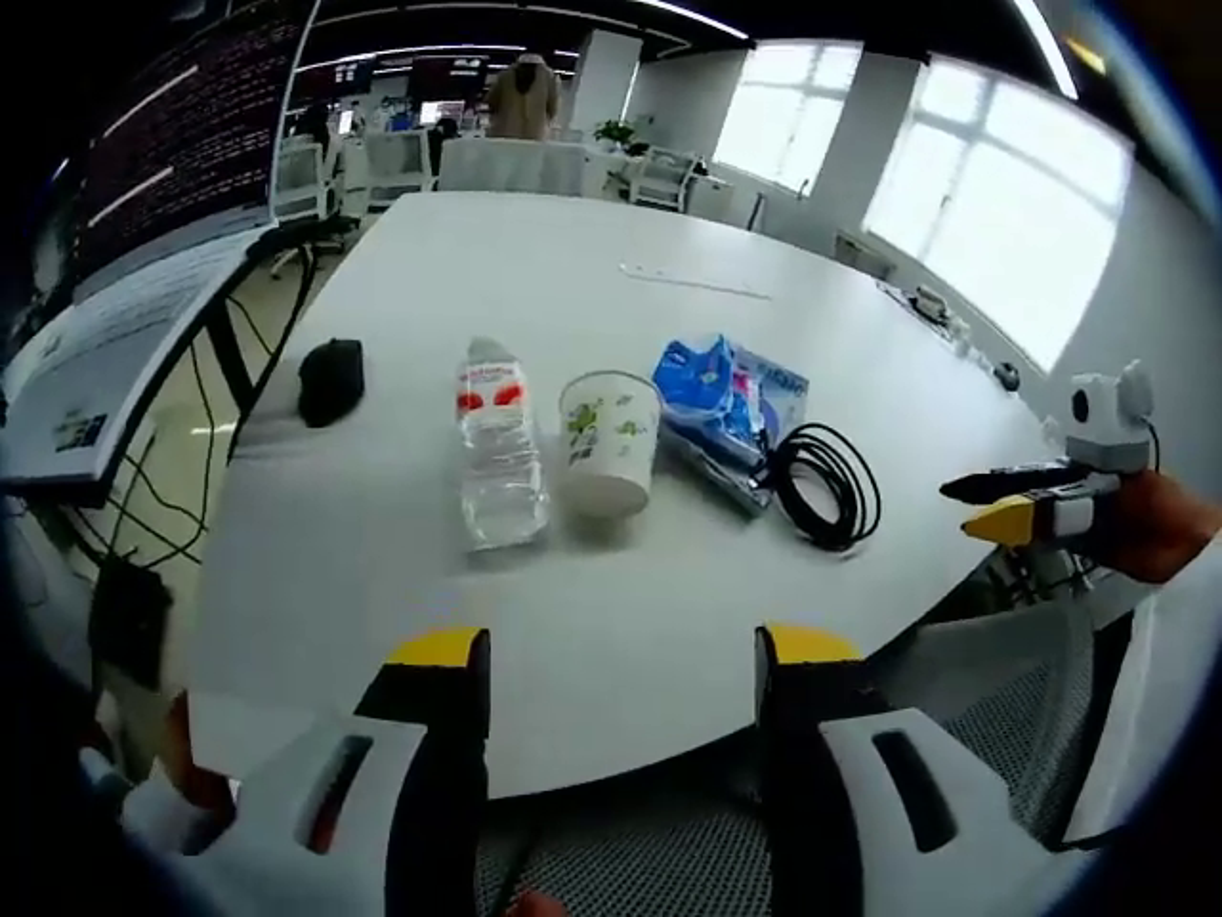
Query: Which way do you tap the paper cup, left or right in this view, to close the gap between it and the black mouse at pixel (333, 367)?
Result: Left.
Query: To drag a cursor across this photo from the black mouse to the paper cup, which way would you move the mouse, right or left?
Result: Right.
